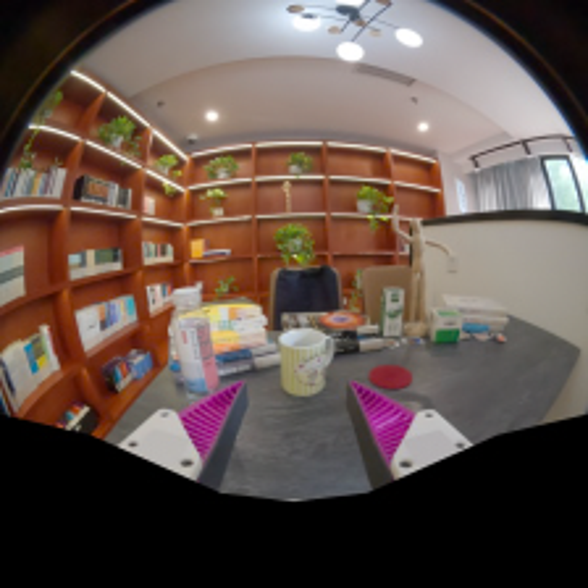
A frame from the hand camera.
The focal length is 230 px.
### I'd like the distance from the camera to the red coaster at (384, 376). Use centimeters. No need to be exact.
41

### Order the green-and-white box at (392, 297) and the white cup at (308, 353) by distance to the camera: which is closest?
white cup

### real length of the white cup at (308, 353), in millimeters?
120

